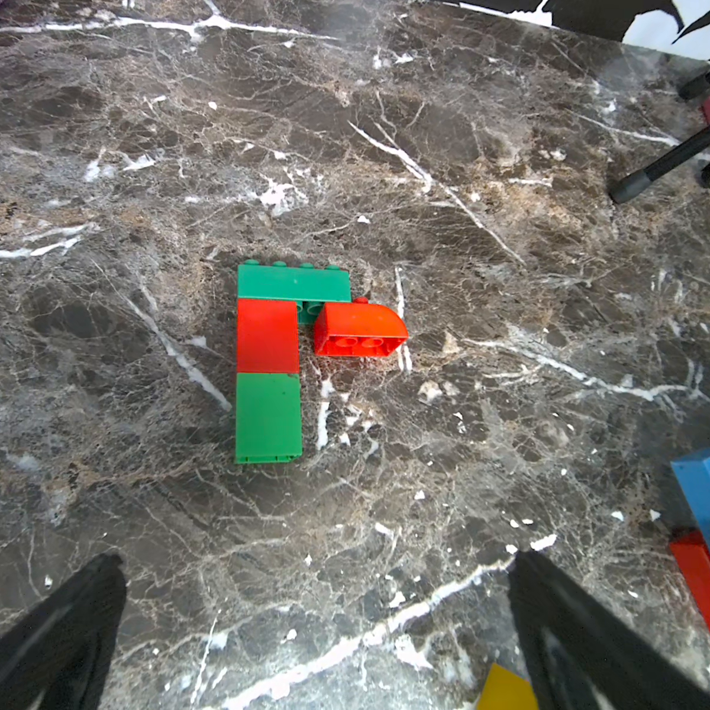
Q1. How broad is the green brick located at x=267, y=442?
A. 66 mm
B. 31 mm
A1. B. 31 mm

